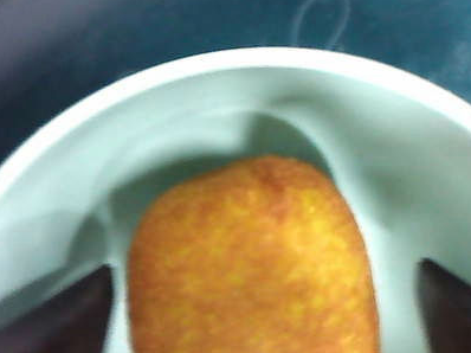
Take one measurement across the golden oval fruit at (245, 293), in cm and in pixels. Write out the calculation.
Real size ≈ 5.1 cm
Opposite edges: (128, 293), (374, 293)
Apparent size = 374 − 128 = 246 px
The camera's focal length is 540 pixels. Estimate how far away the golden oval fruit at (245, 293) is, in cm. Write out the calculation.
Distance from the camera = focal length × real size ÷ apparent size = 540 × 5.1 ÷ 246 = 11.2 cm
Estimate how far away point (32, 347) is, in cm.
8.7
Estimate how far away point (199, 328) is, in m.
0.103
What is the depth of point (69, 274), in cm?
12.6
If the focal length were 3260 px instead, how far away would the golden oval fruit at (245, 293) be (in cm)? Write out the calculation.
Distance from the camera = focal length × real size ÷ apparent size = 3260 × 5.1 ÷ 246 = 67.6 cm
